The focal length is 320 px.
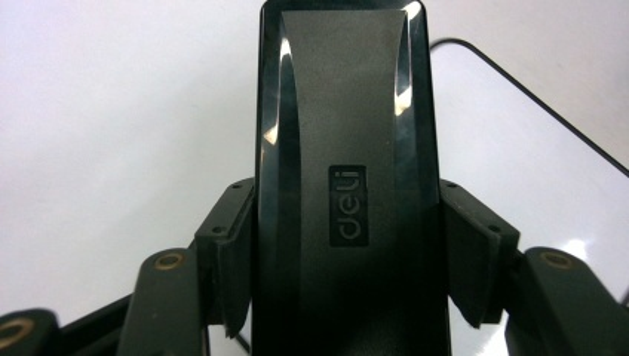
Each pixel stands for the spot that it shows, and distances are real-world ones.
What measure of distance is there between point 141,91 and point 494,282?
0.194 meters

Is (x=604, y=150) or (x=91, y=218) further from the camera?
(x=604, y=150)

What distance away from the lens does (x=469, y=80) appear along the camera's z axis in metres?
0.191

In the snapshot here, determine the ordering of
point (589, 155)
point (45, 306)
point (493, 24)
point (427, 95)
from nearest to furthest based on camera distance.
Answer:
point (427, 95) → point (45, 306) → point (589, 155) → point (493, 24)

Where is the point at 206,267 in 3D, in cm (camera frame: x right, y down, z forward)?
(-2.1, 1.8, 6.3)

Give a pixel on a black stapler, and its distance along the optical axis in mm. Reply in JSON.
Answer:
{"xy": [344, 184], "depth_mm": 80}

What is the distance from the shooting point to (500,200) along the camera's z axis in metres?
0.171

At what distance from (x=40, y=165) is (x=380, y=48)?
0.604 feet

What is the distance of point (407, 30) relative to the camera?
0.282 feet

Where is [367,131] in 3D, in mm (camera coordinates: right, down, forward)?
(13, -12, 82)

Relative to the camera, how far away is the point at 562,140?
0.183 meters

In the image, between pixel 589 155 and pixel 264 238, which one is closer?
pixel 264 238

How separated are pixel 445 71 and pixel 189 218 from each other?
168mm

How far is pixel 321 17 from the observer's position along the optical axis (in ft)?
0.284

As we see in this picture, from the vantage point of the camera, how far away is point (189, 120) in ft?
0.590

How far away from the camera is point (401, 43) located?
0.085m

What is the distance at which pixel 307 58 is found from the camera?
84 millimetres

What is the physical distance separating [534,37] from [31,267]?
0.316 meters
